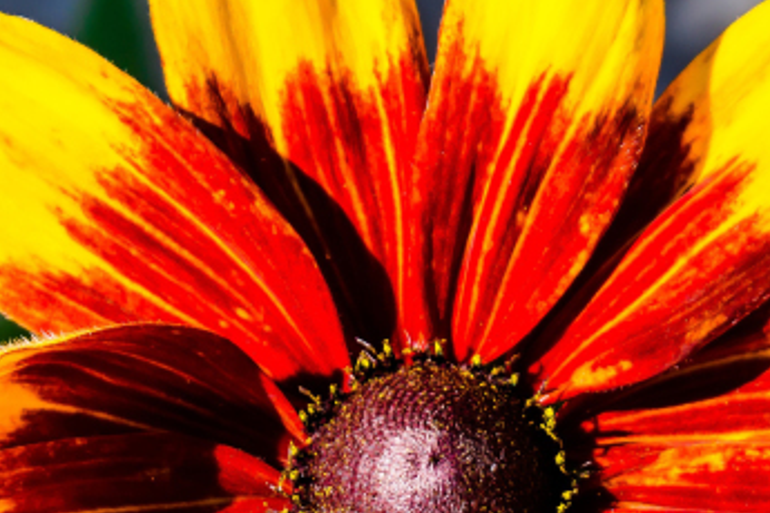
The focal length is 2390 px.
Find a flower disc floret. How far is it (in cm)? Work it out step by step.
Location: (431, 489)
Opposite edges: (293, 511), (568, 469)
Size in the image = √((568 - 293)² + (511 - 469)²) = 278 px
Real size ≈ 2.0 cm
Depth = focal length × real size / size in the image = 2390 × 2.0 / 278 = 17.2 cm
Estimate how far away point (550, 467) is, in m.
0.171
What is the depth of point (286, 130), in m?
0.160
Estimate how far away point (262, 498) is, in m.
0.176
